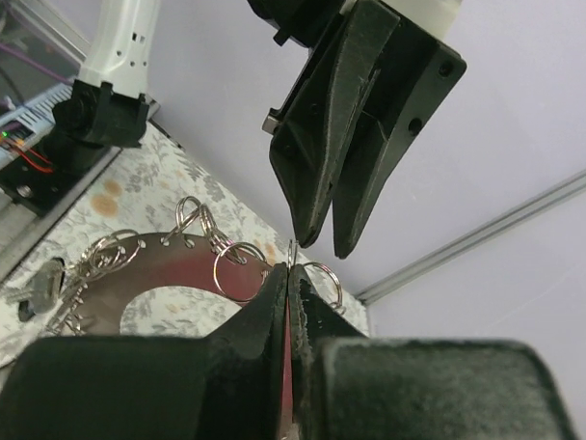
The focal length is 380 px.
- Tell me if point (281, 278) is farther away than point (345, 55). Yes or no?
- No.
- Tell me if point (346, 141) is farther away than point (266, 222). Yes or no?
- No.
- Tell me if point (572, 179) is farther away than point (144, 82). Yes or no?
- Yes.
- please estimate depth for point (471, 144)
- ~0.797 m.
